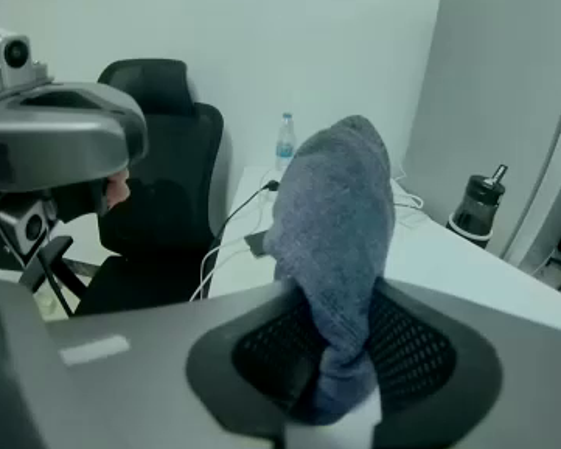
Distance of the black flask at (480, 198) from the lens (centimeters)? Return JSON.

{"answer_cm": 31.1}

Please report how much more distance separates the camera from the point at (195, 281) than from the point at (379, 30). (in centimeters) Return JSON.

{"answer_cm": 34.0}

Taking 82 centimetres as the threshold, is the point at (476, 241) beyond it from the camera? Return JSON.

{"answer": false}

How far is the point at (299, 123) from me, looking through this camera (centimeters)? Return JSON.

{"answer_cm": 81.7}

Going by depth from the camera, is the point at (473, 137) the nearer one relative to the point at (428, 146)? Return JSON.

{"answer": true}

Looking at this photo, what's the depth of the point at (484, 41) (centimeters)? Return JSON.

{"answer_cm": 33.7}

